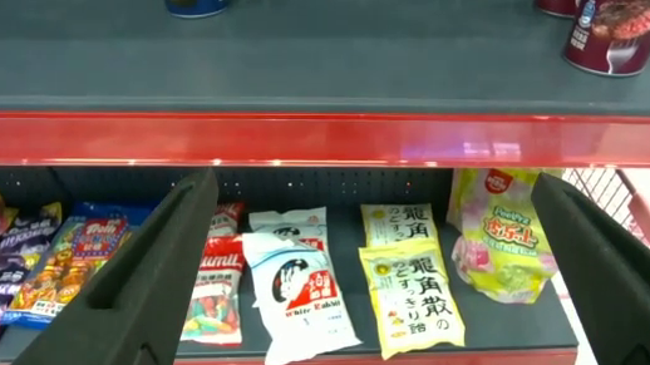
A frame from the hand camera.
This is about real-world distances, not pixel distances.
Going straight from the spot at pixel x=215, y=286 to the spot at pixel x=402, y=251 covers 29.0 cm.
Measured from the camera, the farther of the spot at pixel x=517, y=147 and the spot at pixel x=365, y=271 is the spot at pixel x=365, y=271.
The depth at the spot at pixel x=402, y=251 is 65.0 cm.
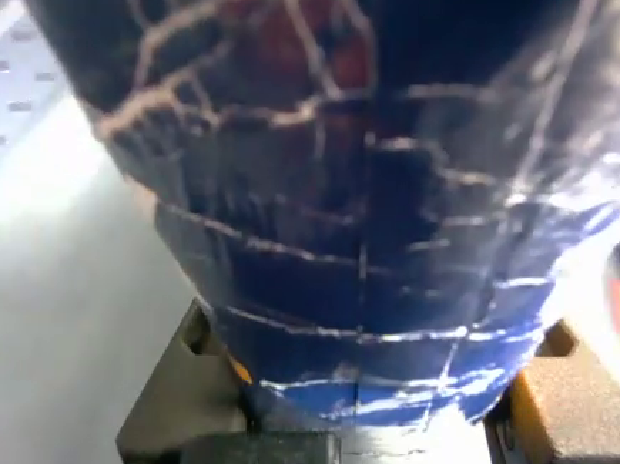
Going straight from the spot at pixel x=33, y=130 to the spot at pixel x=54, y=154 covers 1.8 cm.
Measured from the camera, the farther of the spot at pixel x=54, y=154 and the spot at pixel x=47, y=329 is the spot at pixel x=54, y=154.
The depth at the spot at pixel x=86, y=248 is 22.1 cm.
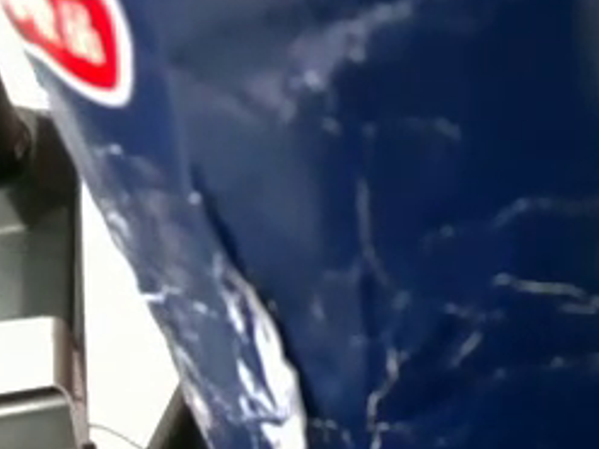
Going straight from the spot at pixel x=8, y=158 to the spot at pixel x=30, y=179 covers 2.0 cm.
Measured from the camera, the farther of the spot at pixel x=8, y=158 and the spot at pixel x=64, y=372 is the spot at pixel x=8, y=158.
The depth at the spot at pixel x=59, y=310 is 47.4 cm.
